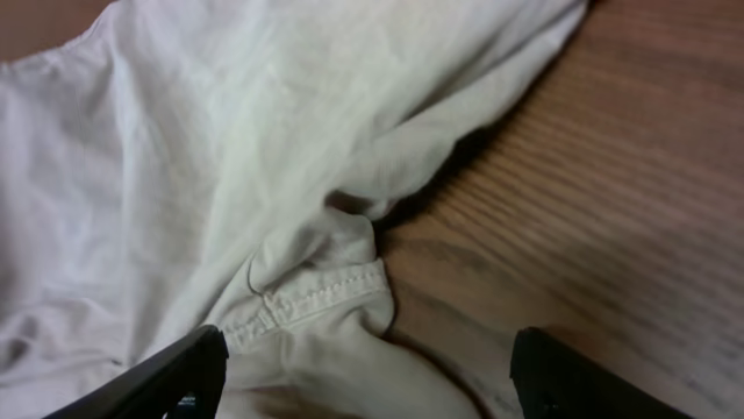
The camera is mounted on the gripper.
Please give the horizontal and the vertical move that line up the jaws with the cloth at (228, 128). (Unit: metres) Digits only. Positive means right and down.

-0.080, -0.024

